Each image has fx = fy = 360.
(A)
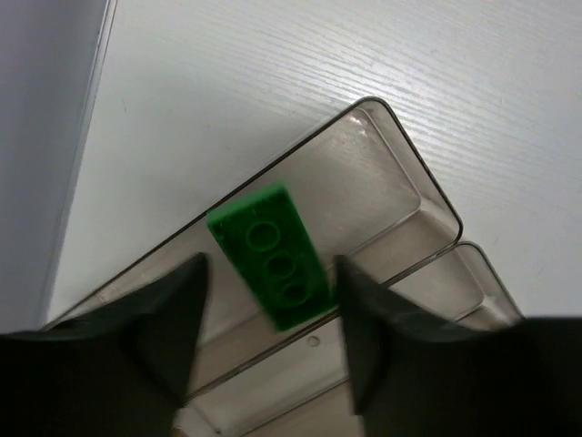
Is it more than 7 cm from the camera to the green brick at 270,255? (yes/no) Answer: yes
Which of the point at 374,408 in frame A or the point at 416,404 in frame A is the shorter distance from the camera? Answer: the point at 416,404 in frame A
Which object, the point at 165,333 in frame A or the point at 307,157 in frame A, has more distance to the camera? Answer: the point at 307,157 in frame A
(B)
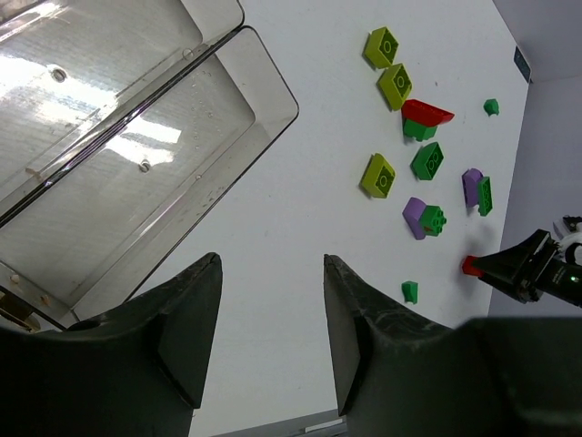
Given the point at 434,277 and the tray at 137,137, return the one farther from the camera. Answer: the point at 434,277
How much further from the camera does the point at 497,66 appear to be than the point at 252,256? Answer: 32.8 cm
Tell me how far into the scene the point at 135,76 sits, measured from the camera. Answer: 26.4 cm
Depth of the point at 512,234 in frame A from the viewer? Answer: 21.9 cm
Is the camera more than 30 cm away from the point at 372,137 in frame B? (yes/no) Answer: yes
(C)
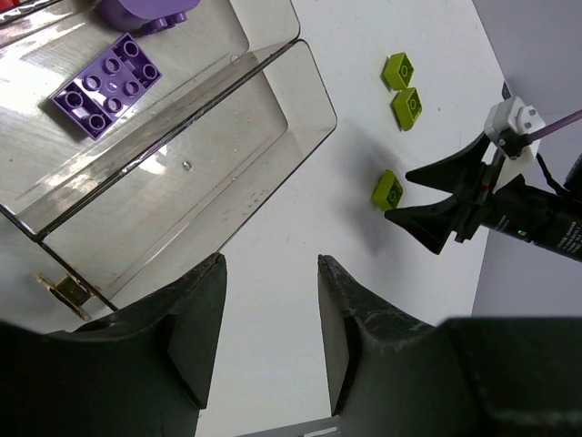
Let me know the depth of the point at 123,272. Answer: 25.5 cm
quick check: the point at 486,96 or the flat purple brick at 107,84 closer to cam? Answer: the flat purple brick at 107,84
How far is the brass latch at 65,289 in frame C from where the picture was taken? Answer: 19.7 cm
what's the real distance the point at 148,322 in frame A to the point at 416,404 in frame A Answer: 6.0 cm
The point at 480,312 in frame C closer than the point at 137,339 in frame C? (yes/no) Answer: no
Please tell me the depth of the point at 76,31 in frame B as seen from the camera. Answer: 23.7 cm
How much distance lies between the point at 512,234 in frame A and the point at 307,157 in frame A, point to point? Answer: 13.6 cm
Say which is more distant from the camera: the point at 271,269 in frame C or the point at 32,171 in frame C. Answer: the point at 271,269 in frame C
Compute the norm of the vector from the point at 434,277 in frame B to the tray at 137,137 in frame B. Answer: 51.2 cm
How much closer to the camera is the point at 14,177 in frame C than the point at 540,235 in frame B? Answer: 36.6 cm
